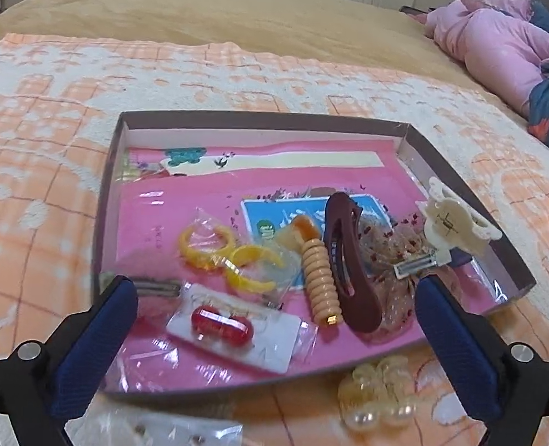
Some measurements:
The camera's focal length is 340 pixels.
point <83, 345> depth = 7.4 centimeters
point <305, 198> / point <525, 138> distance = 54.2 centimeters
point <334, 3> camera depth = 122.4 centimeters
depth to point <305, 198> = 28.4 centimeters
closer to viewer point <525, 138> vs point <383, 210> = Point <383, 210>
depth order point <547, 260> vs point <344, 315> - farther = Point <547, 260>
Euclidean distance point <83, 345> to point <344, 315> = 16.5 centimeters
